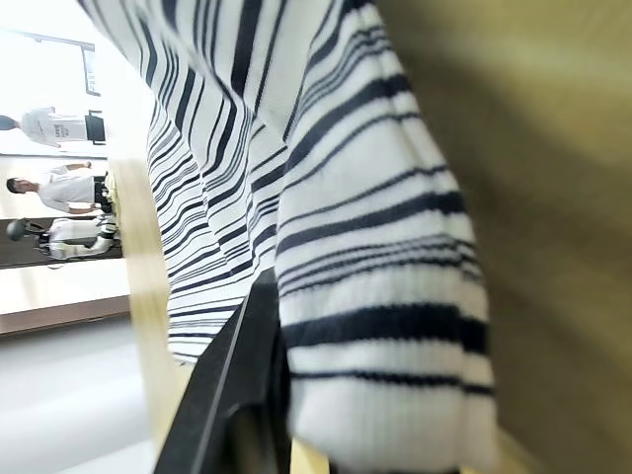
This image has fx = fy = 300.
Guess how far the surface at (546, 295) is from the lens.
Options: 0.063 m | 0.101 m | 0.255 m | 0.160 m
0.063 m
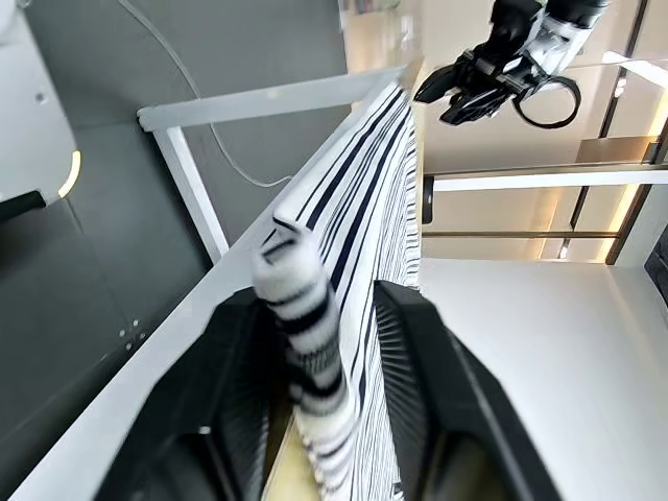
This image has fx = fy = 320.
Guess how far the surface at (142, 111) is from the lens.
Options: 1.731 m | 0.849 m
0.849 m
